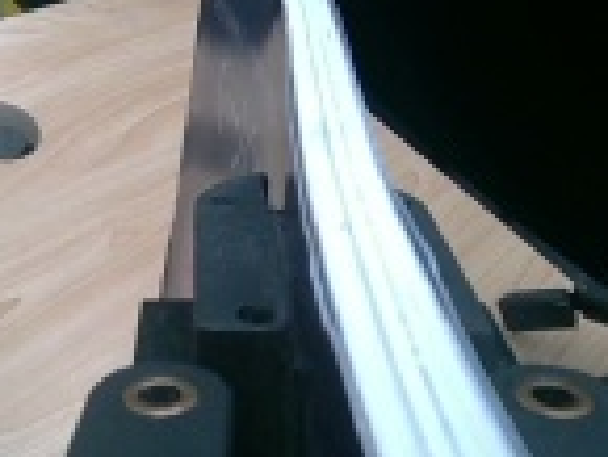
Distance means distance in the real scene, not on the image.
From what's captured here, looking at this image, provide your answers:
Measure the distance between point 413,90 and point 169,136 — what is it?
40.19 inches

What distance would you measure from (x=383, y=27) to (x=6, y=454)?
4.119 ft

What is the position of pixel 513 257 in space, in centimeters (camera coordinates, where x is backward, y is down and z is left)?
(-60.6, 1.8, -13.3)

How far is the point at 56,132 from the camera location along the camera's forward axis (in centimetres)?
52.2

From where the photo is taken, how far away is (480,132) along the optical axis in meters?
1.463

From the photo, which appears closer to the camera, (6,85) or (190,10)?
(6,85)

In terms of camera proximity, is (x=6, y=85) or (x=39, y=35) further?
(x=39, y=35)

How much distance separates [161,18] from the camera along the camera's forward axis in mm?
639

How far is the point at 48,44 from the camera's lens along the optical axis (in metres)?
0.573

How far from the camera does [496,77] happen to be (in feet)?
4.624

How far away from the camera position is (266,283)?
87 mm

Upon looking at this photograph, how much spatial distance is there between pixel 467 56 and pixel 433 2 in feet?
0.335

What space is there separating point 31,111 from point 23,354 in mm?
172

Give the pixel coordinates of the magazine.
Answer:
[337,220]

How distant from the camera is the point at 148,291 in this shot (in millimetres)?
468

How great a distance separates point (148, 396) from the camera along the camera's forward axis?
0.073 m

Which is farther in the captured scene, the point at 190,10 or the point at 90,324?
the point at 190,10

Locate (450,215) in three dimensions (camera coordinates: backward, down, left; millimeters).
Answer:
(-610, -9, -94)
